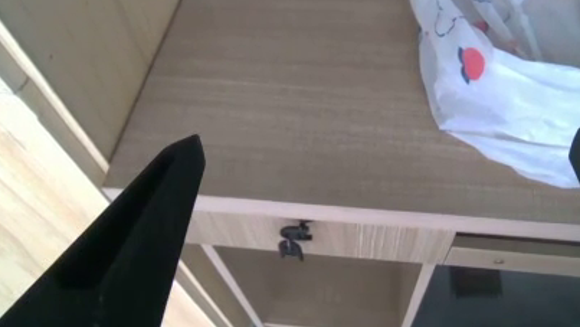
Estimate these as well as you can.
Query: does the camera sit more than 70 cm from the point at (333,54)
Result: Nope
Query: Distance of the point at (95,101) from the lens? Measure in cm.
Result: 41.7
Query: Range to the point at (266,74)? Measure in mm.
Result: 483
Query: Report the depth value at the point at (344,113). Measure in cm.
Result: 44.8
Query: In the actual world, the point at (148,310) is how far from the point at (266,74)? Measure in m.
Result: 0.404
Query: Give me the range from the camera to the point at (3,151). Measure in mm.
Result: 405
